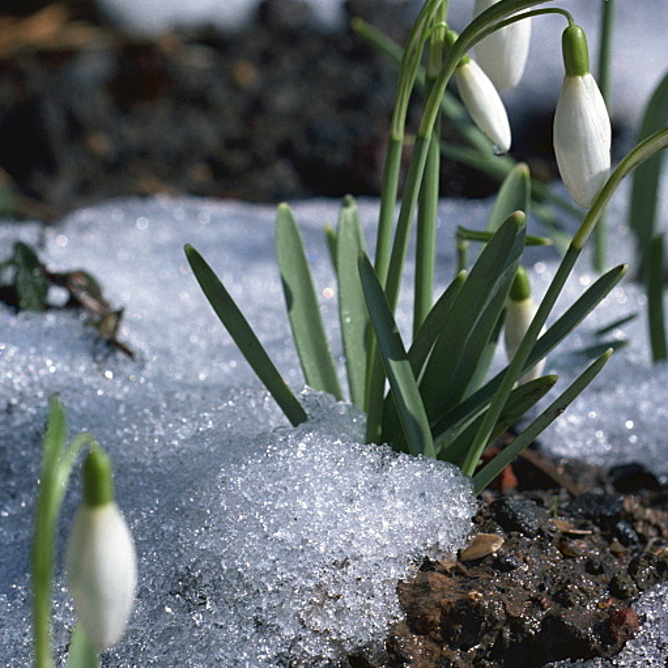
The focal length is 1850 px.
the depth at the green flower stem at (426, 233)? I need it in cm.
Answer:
I'd say 35.8 centimetres.
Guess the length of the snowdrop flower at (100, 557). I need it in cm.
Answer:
Approximately 2.9 centimetres.
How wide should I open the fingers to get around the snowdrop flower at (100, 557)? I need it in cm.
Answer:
Something like 1.0 centimetres.
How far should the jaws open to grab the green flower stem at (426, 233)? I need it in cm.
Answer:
It measures about 0.4 centimetres.
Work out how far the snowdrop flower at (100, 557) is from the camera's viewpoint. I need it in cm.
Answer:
About 26.5 centimetres from the camera.
